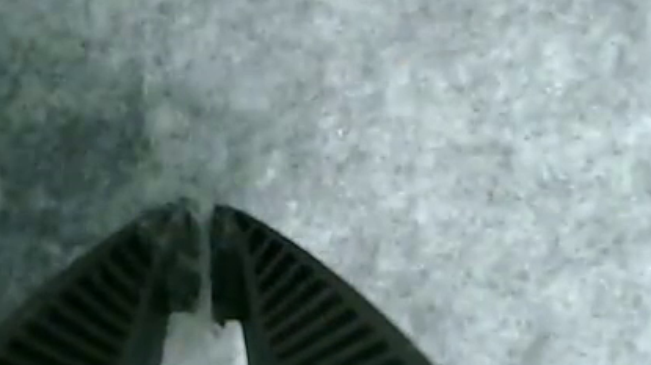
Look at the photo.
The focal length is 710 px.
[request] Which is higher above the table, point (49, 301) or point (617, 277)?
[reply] It's point (49, 301).
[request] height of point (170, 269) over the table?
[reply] Its height is 2.2 cm.
